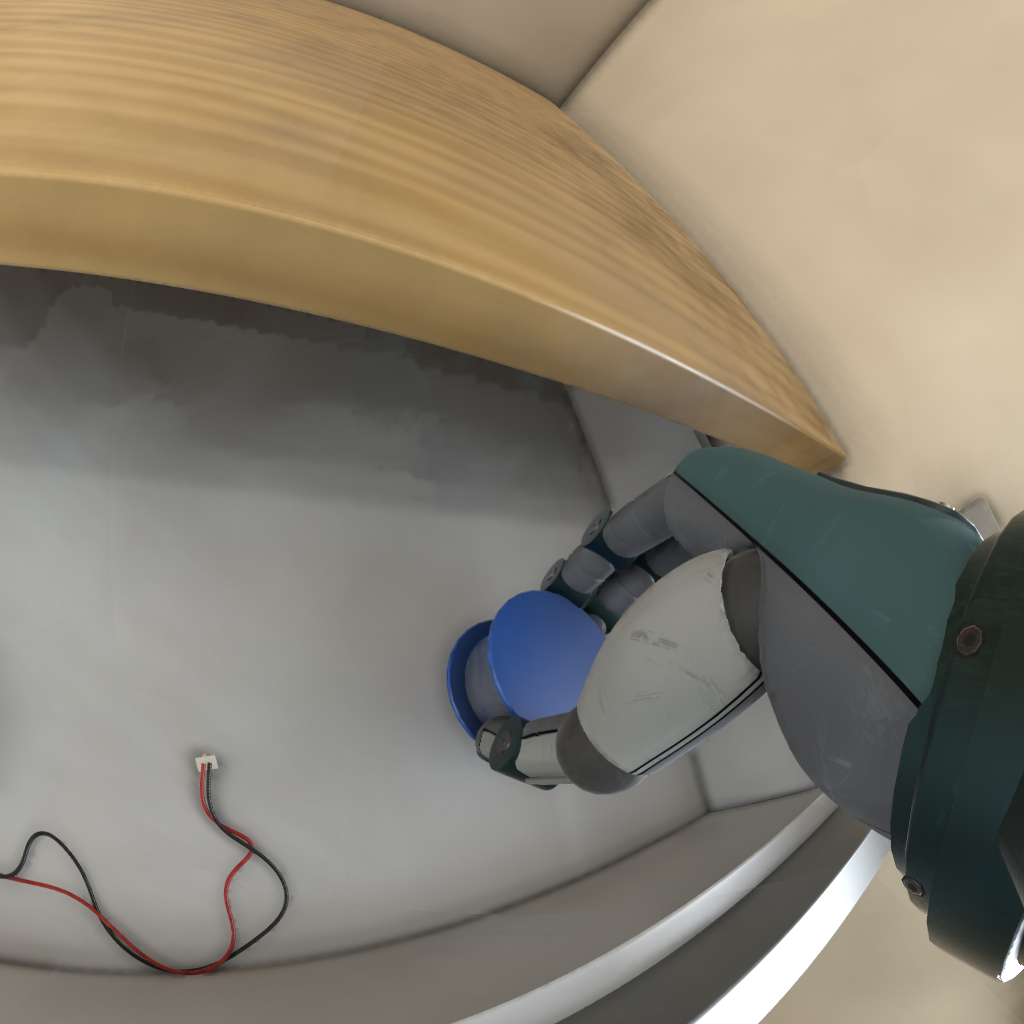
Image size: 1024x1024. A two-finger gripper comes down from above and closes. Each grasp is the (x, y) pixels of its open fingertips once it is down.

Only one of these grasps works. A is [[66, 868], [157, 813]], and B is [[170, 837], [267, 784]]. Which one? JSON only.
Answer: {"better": "B", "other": "misses"}

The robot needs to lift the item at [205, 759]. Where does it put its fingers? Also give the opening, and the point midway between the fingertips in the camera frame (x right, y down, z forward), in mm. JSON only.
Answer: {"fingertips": [[177, 800], [244, 792]], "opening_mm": 23, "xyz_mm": [-95, 90, 125]}

